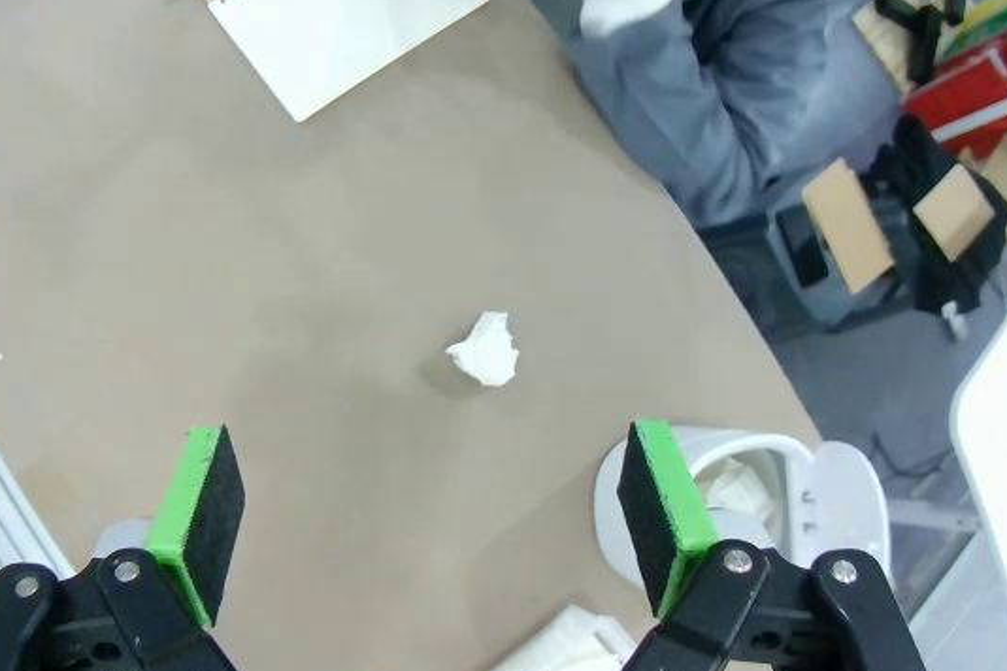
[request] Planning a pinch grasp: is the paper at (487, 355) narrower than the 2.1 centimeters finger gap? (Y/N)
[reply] N
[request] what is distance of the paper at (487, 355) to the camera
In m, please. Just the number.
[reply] 0.505
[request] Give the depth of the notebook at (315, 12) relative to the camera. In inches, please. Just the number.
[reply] 21.5
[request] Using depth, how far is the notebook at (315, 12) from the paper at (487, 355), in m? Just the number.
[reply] 0.324
